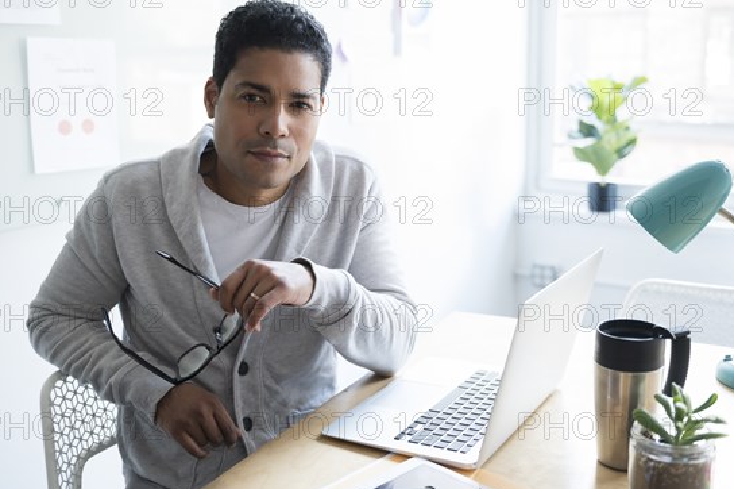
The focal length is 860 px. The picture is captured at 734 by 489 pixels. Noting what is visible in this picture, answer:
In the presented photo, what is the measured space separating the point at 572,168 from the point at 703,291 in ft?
5.52

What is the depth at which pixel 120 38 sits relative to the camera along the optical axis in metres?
1.74

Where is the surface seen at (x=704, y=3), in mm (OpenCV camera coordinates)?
(1192, -849, 3003)

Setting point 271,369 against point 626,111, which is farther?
point 626,111

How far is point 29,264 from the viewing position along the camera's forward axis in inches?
65.7

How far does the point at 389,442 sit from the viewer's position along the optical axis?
1187mm

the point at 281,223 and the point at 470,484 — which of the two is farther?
the point at 281,223

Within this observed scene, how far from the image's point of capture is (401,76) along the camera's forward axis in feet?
8.59

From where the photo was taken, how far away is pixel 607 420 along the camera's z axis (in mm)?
1123

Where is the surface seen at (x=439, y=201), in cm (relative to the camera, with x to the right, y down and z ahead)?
(24, -14, 290)

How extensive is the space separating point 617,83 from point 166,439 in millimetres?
2113

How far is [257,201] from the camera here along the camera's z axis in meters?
1.53

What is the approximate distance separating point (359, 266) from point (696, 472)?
0.75 m

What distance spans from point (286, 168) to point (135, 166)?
28cm

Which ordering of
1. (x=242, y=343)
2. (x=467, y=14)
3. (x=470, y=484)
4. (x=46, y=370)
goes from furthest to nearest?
(x=467, y=14)
(x=46, y=370)
(x=242, y=343)
(x=470, y=484)

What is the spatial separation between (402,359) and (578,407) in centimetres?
31

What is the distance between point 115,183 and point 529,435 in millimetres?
809

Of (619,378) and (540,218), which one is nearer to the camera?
(619,378)

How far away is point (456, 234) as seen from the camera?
3.02 meters

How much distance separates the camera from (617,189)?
10.5 feet

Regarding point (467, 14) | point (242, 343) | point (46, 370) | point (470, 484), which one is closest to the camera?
point (470, 484)

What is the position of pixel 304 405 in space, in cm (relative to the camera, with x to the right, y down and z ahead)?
(-11, 28, 151)

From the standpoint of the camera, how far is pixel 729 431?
1.25 meters
